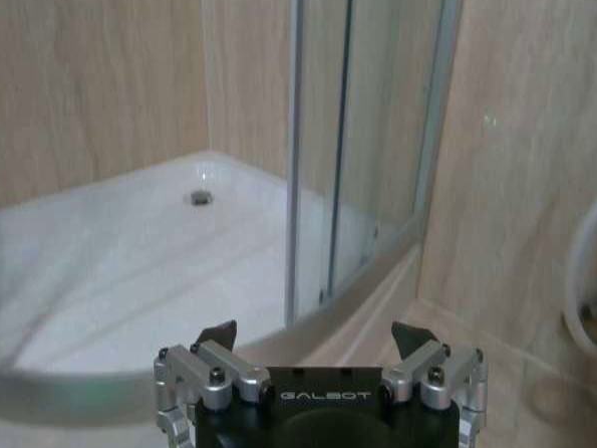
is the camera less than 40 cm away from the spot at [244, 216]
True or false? false
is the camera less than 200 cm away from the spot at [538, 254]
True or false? true
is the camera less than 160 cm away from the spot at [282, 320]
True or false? true
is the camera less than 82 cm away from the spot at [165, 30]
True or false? false
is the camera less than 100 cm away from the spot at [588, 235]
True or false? true
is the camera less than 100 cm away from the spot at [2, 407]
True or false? true
